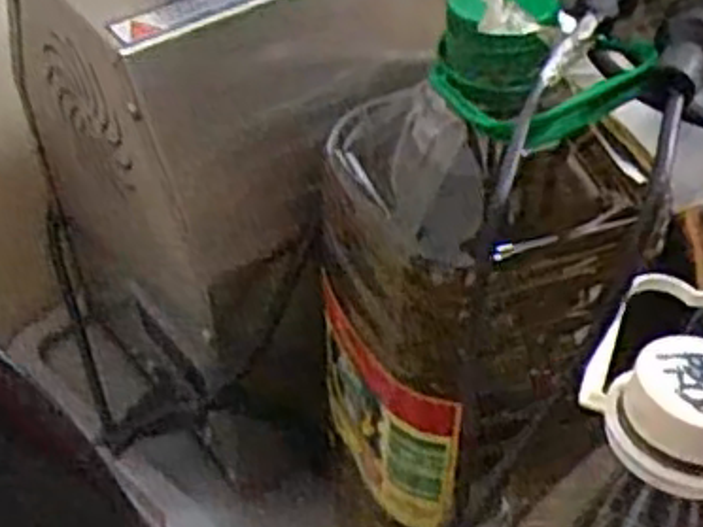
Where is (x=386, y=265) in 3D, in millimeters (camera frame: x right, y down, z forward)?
(15, 1, 439)

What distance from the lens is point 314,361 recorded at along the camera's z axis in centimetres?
58.3

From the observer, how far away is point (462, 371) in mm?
447

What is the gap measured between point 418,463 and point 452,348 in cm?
7.7

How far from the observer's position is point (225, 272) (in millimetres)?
532

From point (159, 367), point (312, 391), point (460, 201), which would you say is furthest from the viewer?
point (159, 367)

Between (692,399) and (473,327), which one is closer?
(692,399)

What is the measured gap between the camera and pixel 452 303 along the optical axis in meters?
0.429

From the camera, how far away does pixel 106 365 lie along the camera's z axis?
713 mm

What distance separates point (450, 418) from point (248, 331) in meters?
0.143

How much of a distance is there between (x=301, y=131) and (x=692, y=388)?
0.811ft

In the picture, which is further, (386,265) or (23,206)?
(23,206)

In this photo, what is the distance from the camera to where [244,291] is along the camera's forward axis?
1.783 ft

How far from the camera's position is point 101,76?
1.626ft

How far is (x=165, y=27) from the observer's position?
1.563ft

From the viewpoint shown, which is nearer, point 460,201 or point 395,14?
point 460,201

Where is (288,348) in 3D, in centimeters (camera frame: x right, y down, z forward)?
(-3.4, 4.6, 57.6)

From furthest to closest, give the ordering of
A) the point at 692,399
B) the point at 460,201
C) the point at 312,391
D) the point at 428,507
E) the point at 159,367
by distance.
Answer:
the point at 159,367, the point at 312,391, the point at 428,507, the point at 460,201, the point at 692,399

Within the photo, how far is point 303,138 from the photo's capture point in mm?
533

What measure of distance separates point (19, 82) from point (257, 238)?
7.31 inches

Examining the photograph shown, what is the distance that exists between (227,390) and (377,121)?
18.8 centimetres

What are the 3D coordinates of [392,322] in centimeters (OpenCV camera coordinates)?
(1.7, 2.5, 44.9)

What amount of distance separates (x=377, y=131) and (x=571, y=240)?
102 millimetres
